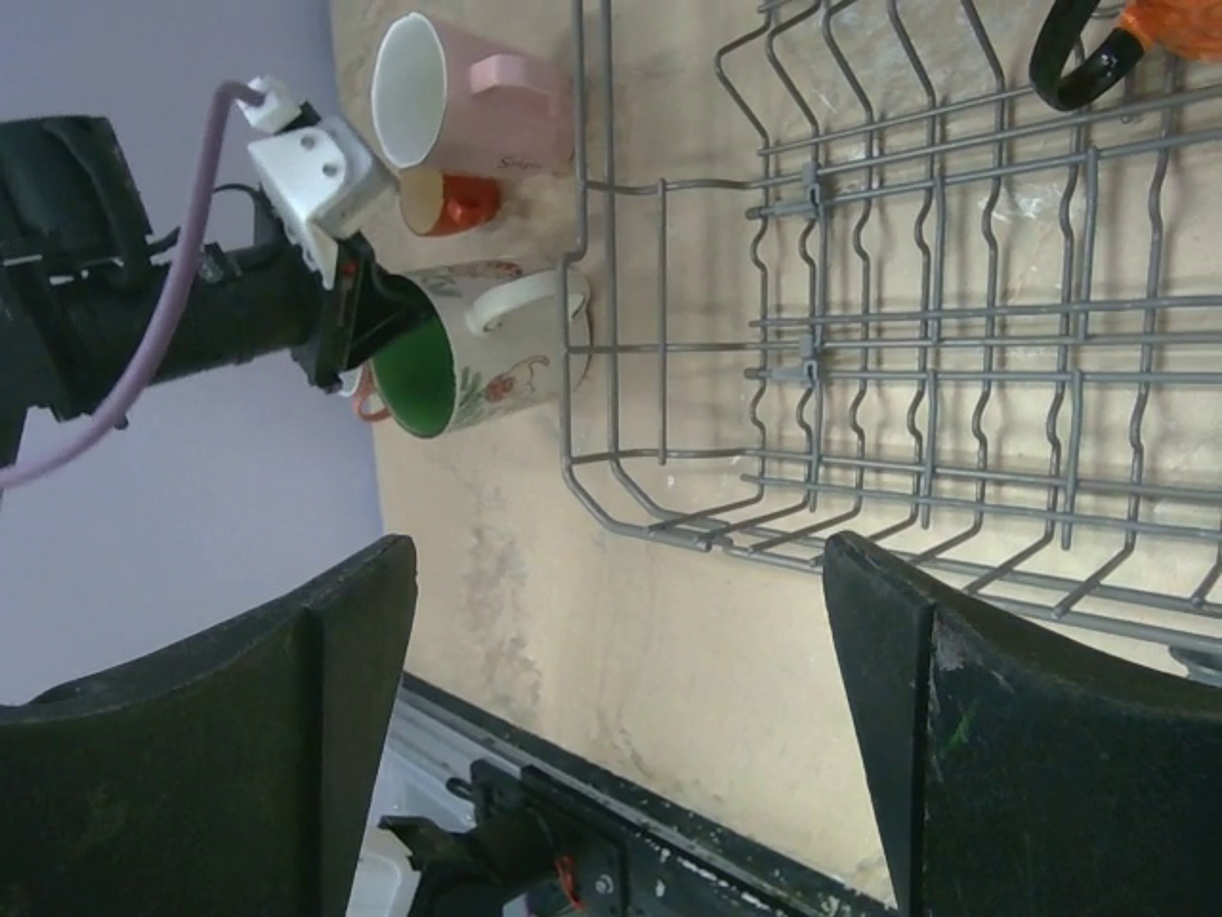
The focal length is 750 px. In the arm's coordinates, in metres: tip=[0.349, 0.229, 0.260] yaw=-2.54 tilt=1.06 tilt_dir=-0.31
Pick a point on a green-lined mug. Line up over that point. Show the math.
Green-lined mug: pixel (482, 363)
Spot straight below the gripper: (1045, 452)
Offset right in the picture ≈ -0.269 m
Offset up in the picture ≈ 0.039 m
Picture right, in the arm's axes = (cos(yaw), sin(yaw)) = (cos(-2.54), sin(-2.54)) = (-0.824, -0.566)
Picture up, in the arm's axes = (-sin(yaw), cos(yaw)) = (0.566, -0.824)
Move = offset right × picture right + offset up × picture up = -0.269 × (-0.824, -0.566) + 0.039 × (0.566, -0.824) = (0.244, 0.120) m
New position = tip + move = (0.349, 0.229) + (0.244, 0.120) = (0.593, 0.349) m
Length of the move = √(0.244² + 0.120²) = 0.272 m
Lined up before the move (within 0.02 m)? 0.272 ≥ 0.02, so no
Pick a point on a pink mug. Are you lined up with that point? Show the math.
Pink mug: pixel (464, 104)
Spot straight below the gripper: (1045, 452)
Offset right in the picture ≈ -0.267 m
Offset up in the picture ≈ 0.181 m
Picture right, in the arm's axes = (cos(yaw), sin(yaw)) = (cos(-2.54), sin(-2.54)) = (-0.824, -0.566)
Picture up, in the arm's axes = (-sin(yaw), cos(yaw)) = (0.566, -0.824)
Move = offset right × picture right + offset up × picture up = -0.267 × (-0.824, -0.566) + 0.181 × (0.566, -0.824) = (0.322, 0.002) m
New position = tip + move = (0.349, 0.229) + (0.322, 0.002) = (0.671, 0.231) m
Length of the move = √(0.322² + 0.002²) = 0.322 m
Lined up (within 0.02 m)? 0.322 ≥ 0.02, so no
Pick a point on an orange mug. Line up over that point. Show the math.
Orange mug: pixel (440, 201)
Spot straight below the gripper: (1045, 452)
Offset right in the picture ≈ -0.375 m
Offset up in the picture ≈ 0.152 m
Picture right, in the arm's axes = (cos(yaw), sin(yaw)) = (cos(-2.54), sin(-2.54)) = (-0.824, -0.566)
Picture up, in the arm's axes = (-sin(yaw), cos(yaw)) = (0.566, -0.824)
Move = offset right × picture right + offset up × picture up = -0.375 × (-0.824, -0.566) + 0.152 × (0.566, -0.824) = (0.395, 0.087) m
New position = tip + move = (0.349, 0.229) + (0.395, 0.087) = (0.744, 0.316) m
Length of the move = √(0.395² + 0.087²) = 0.404 m
Lined up before the move (within 0.02 m)? 0.404 ≥ 0.02, so no
